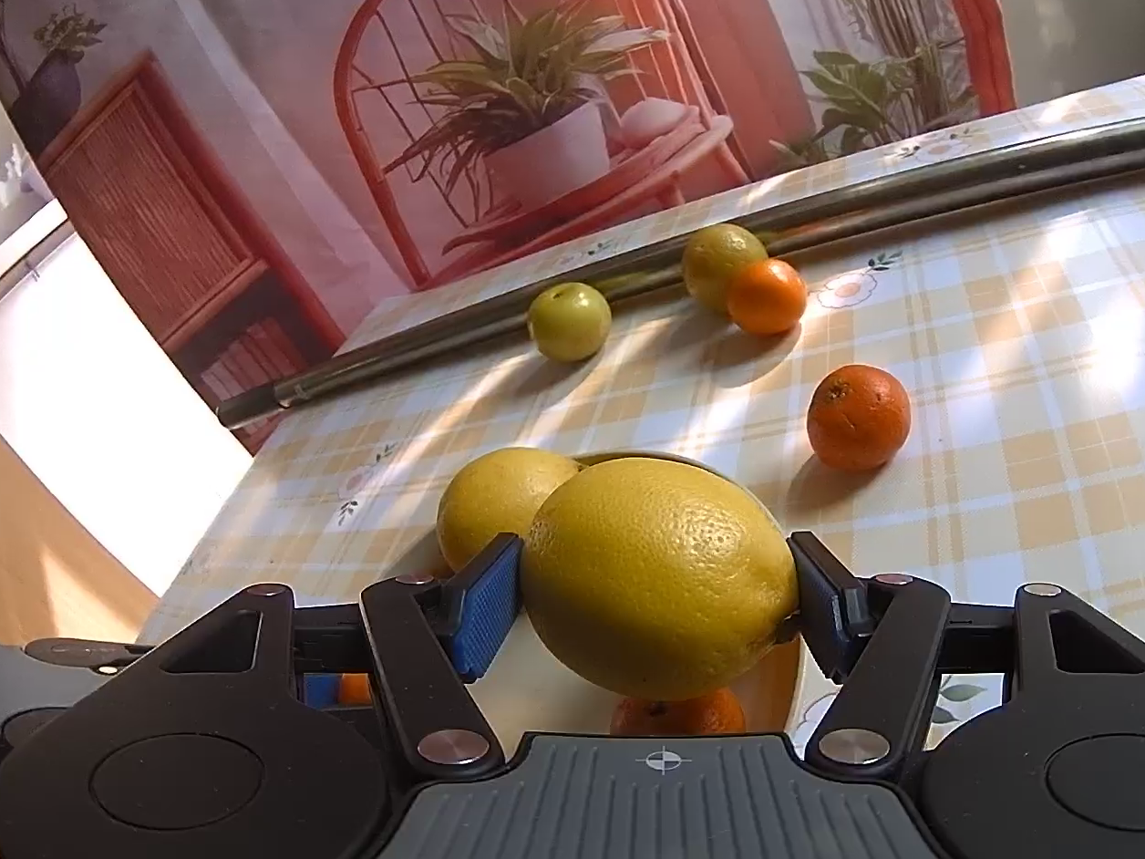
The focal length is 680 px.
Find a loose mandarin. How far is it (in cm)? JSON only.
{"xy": [859, 418], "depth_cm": 22.5}
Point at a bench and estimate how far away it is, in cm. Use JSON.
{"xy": [1142, 526], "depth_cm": 16.6}
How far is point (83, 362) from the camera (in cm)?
92.5
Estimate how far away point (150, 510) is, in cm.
101.1
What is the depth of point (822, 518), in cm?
23.4
